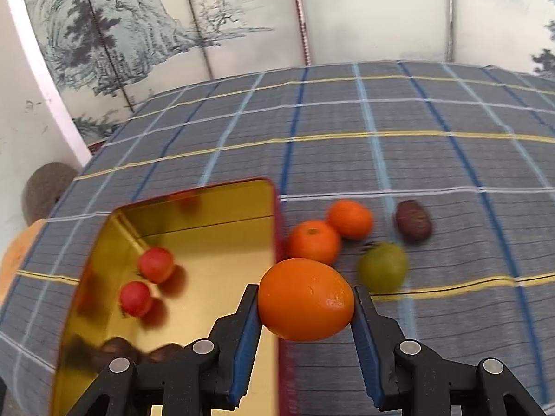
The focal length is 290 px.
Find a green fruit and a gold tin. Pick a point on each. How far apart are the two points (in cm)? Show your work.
Green fruit: at (382, 266), depth ≈ 18.6 cm
Gold tin: at (210, 224), depth ≈ 26.9 cm
Gap in the image plane ≈ 14.7 cm
Depth gap = 26.9 - 18.6 = 8.3 cm
Straight-line distance = √(gap in the image plane² + depth gap²) = √(14.7² + 8.3²) = 16.9 cm
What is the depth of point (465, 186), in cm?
26.1
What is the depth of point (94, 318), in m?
0.189
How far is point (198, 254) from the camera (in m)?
0.251
